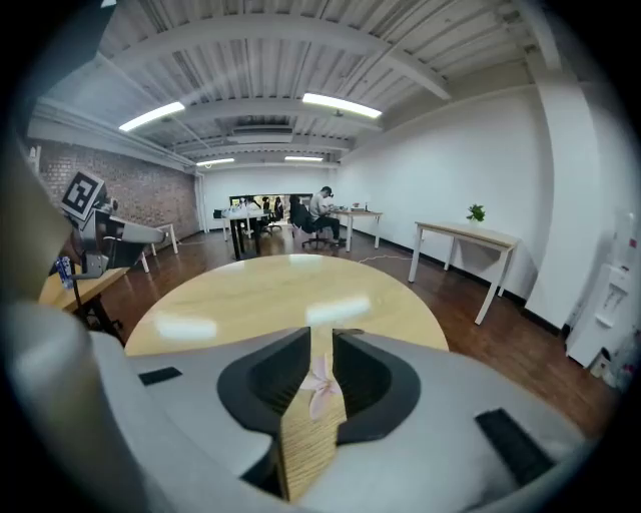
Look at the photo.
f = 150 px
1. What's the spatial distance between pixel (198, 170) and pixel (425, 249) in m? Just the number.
6.80
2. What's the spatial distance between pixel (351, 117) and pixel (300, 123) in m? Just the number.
1.29
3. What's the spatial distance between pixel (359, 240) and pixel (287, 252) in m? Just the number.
1.75
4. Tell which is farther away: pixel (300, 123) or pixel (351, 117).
pixel (300, 123)
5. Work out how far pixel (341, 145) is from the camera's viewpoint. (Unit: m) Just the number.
3.93
